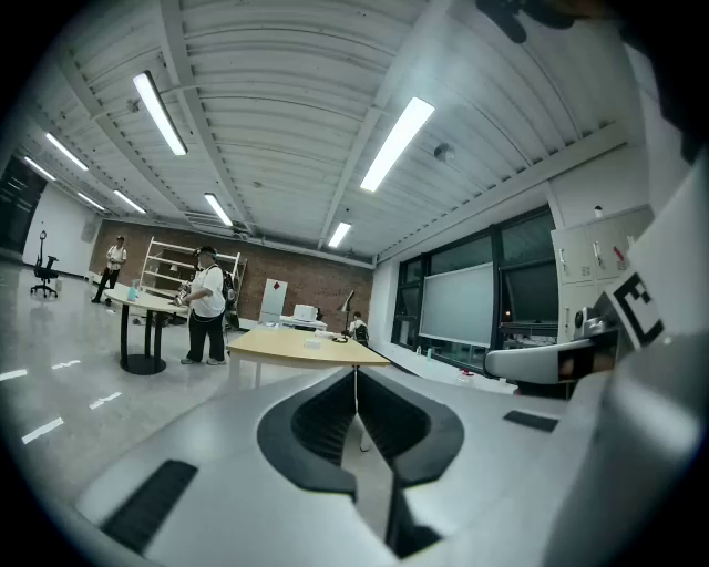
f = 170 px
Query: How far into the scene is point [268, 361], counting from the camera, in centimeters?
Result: 82.1 cm.
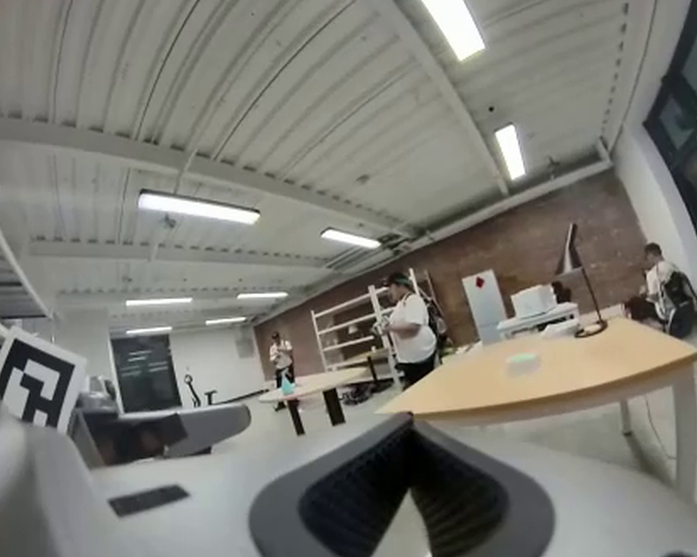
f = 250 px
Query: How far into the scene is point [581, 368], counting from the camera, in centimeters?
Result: 51.6 cm.
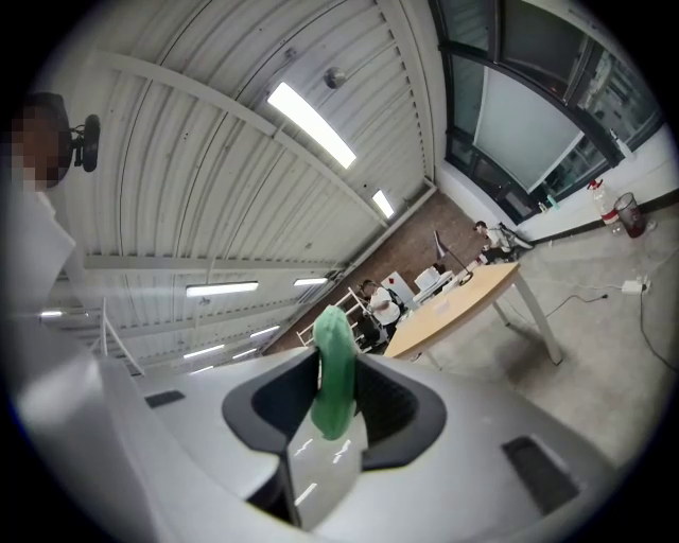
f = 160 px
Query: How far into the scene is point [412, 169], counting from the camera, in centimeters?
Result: 318.3 cm.
